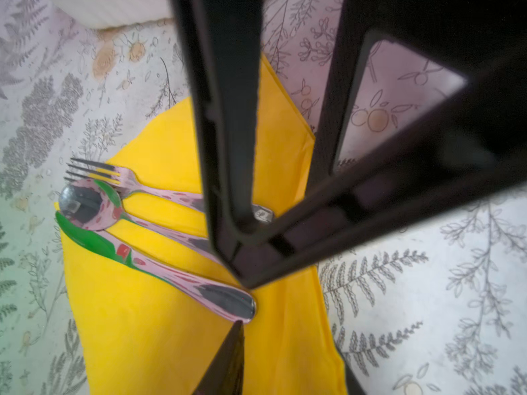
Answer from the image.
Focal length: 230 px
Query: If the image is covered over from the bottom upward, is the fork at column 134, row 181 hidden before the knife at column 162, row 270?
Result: No
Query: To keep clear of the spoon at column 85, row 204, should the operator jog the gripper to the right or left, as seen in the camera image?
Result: Right
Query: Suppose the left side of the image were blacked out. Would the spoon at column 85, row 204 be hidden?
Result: Yes
